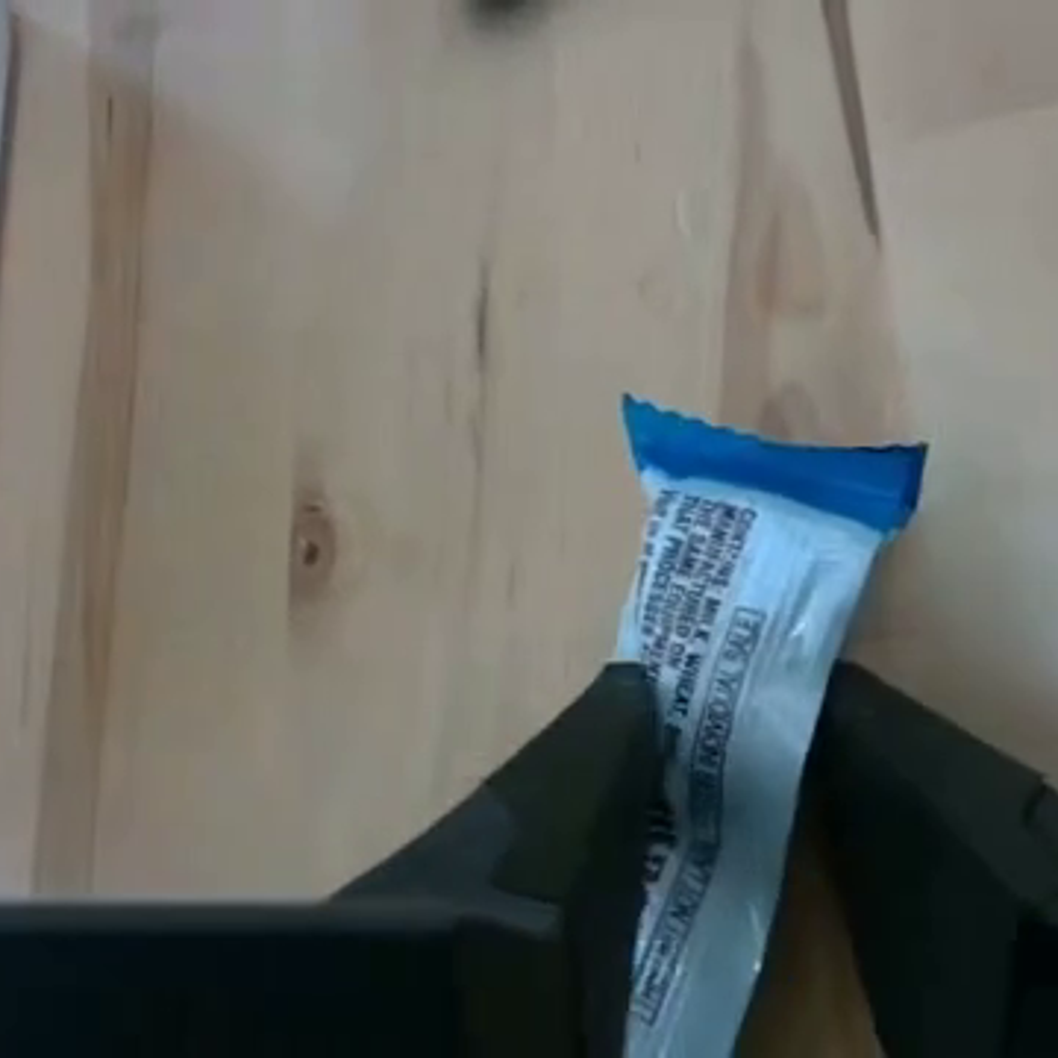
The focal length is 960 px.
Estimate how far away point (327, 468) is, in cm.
13.1
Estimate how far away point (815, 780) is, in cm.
10.2
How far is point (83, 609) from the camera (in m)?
0.139
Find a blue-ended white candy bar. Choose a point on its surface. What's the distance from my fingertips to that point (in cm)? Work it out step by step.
Where the fingertips would meet: pixel (737, 704), depth: about 11.0 cm
Blue-ended white candy bar: pixel (774, 515), depth: about 9.3 cm
Forward = object depth - fingertip depth = 9.3 - 11.0 = -1.7 cm
Right of the fingertips: about 0.2 cm
Down from the fingertips: about -2.1 cm
Total distance = sqrt(forward^2 + right^2 + down^2) = sqrt((-1.7)^2 + 0.2^2 + (-2.1)^2) = 2.7 cm
